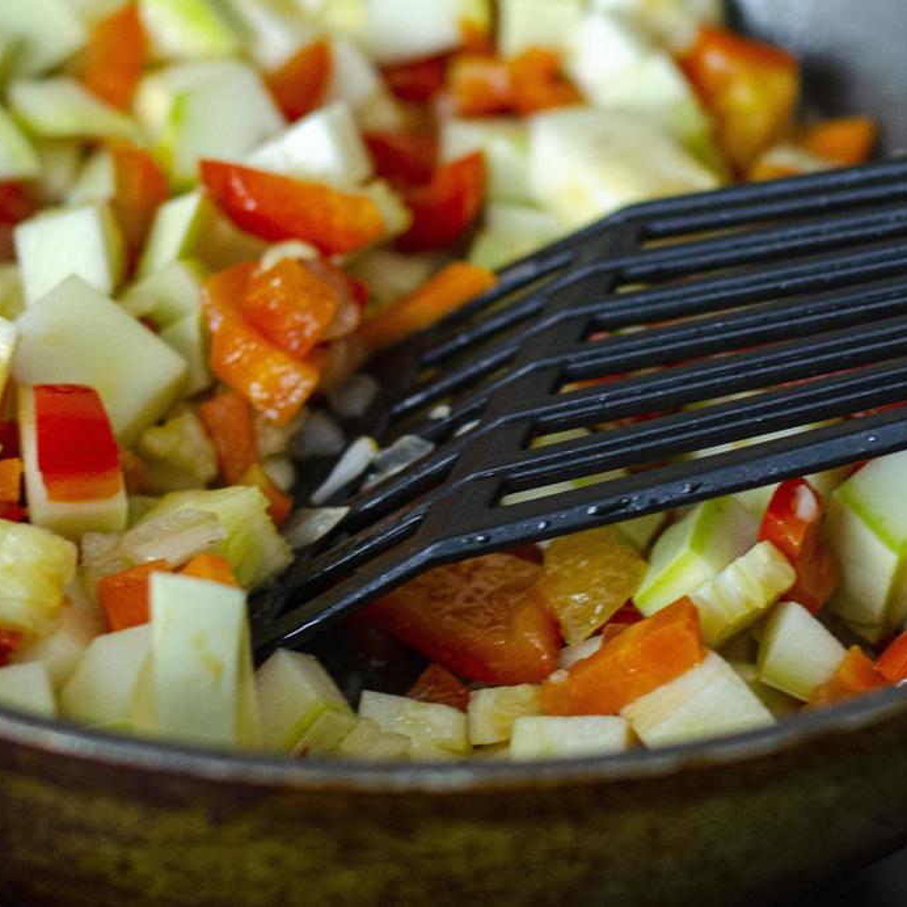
| the diced red pepper located at column 476, row 620 / the spot at pixel column 244, row 222 distance (mm) | 79 |
| lens-to-diced red pepper located at column 476, row 620 distance (mm) | 322 |
| greater camera distance (the spot at pixel column 244, row 222, the spot at pixel column 801, row 378) | spot at pixel column 244, row 222 |
| lens-to-spot at pixel column 791, row 64 distance (mm) | 420 |
| range to the spot at pixel column 30, row 477 (mm) | 317 |
